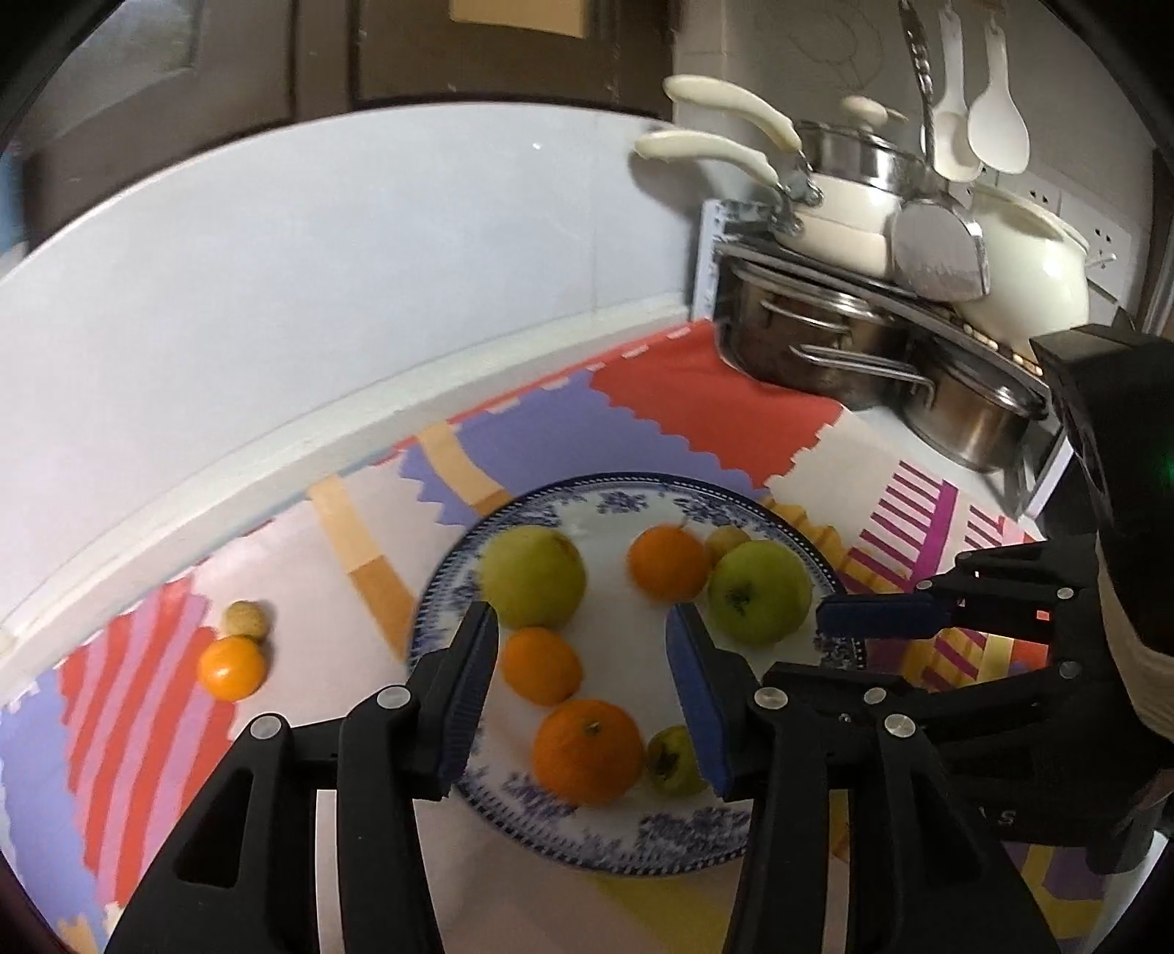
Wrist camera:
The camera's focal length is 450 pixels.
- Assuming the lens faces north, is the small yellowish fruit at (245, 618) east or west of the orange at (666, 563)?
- west
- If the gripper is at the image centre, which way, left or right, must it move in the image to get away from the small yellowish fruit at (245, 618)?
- right
